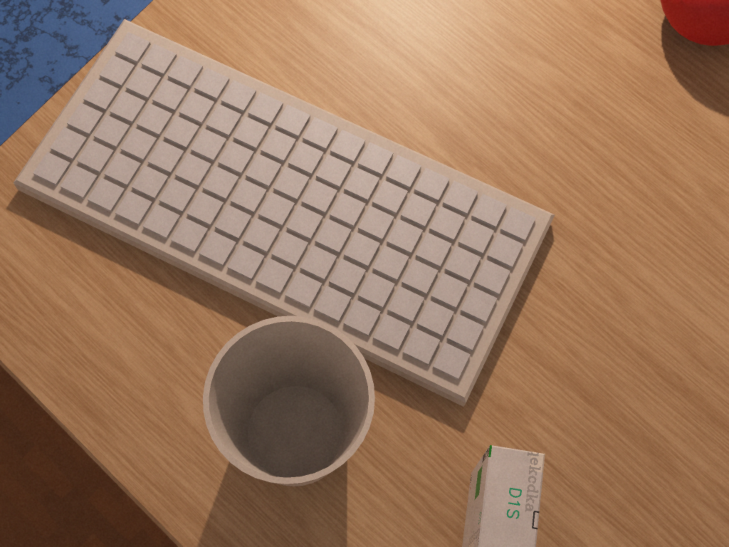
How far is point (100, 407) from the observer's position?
2.029 feet

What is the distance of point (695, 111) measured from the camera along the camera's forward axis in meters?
0.69

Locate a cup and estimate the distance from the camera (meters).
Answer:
(288, 399), 0.619 meters

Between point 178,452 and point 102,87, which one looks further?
point 102,87

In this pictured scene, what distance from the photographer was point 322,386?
0.61 metres

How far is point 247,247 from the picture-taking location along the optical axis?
640mm

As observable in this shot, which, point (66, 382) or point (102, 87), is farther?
point (102, 87)

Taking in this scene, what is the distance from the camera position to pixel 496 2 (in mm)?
720

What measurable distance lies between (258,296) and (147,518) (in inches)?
34.26

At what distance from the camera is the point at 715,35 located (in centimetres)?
67.6

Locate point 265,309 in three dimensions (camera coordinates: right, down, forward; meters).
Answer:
(-0.059, 0.021, 0.638)

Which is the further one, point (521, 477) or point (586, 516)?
point (586, 516)

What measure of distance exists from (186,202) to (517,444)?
241 millimetres

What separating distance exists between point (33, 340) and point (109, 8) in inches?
9.00

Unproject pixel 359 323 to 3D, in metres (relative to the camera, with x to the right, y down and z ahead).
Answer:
(-0.003, 0.028, 0.622)

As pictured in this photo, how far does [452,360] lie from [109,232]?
219 mm

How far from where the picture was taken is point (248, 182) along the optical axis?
0.65 meters

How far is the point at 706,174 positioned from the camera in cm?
67.9
